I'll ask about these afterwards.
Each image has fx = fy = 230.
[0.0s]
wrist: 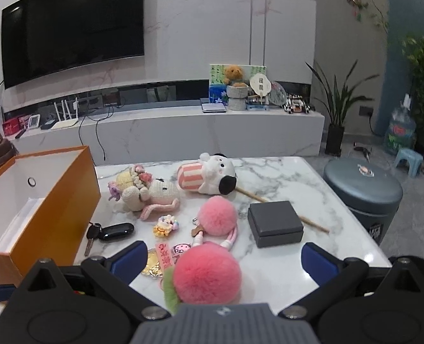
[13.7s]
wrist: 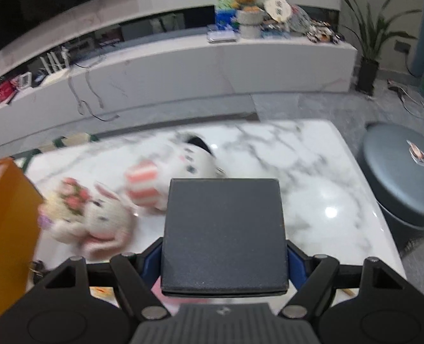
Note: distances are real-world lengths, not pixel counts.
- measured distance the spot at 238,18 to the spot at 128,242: 1152 millimeters
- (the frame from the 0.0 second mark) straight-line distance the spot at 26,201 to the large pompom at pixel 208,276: 474 millimeters
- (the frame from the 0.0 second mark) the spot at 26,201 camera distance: 437 millimeters
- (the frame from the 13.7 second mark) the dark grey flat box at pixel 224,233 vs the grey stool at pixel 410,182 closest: The dark grey flat box
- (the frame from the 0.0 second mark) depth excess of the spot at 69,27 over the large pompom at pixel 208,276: 1051 millimeters
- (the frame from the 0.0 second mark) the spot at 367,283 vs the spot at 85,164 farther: The spot at 85,164
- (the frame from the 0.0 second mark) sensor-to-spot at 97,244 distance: 351 millimeters
